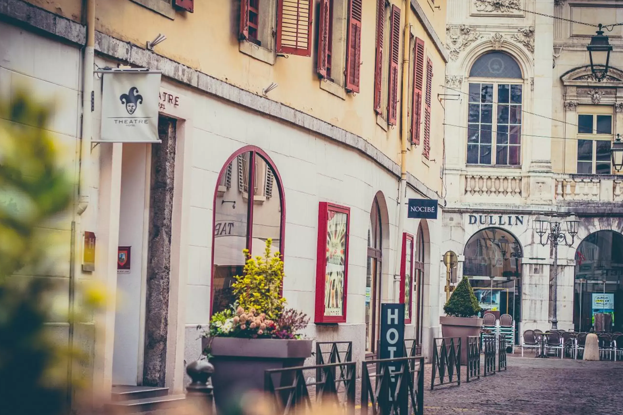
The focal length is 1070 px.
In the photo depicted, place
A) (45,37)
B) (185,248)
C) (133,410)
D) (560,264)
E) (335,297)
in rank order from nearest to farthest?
(133,410) → (45,37) → (185,248) → (335,297) → (560,264)

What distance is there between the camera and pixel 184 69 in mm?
11117

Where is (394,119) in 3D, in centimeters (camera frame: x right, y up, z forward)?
(152, 161, 1970)

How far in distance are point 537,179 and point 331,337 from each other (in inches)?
847

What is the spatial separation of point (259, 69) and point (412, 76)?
840cm

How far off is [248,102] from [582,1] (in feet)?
92.6

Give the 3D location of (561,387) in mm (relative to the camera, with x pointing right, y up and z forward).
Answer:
(4142, -2984, 17754)

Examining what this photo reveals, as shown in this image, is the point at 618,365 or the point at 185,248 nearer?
the point at 185,248

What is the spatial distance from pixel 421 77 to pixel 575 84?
58.4ft

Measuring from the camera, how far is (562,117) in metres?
37.7

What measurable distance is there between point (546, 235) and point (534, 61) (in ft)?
19.7

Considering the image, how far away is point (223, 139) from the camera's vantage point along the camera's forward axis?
482 inches

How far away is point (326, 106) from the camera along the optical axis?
15.4 meters

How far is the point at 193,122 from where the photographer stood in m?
11.4

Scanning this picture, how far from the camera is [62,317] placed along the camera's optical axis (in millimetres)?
1433

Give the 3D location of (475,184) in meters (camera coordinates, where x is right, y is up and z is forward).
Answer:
(5.50, 0.78, 35.96)

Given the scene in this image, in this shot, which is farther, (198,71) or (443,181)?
(443,181)

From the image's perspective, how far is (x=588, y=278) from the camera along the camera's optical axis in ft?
118

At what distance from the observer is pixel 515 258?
118 ft

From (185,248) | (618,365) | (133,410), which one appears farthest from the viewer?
(618,365)

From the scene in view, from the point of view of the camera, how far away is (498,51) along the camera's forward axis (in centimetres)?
3691

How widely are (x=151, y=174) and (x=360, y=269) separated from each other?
6794 millimetres
